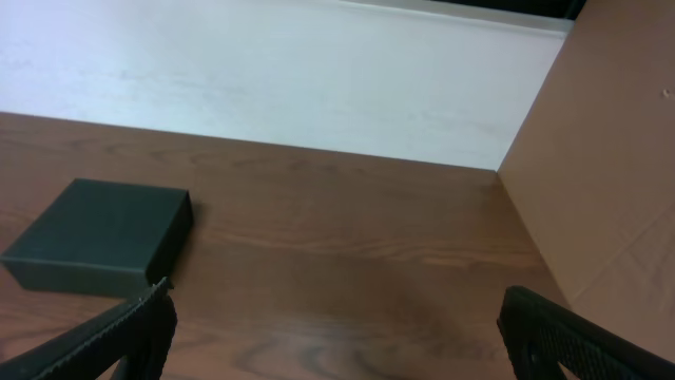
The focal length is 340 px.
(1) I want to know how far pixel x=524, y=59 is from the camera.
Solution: 744 millimeters.
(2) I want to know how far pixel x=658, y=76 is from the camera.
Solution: 510 millimeters.
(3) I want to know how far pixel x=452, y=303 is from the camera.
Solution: 606 millimeters.
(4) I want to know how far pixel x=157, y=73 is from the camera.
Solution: 799 millimeters.
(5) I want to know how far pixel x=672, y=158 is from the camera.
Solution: 475 millimeters.
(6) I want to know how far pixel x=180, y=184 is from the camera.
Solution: 762 millimeters.
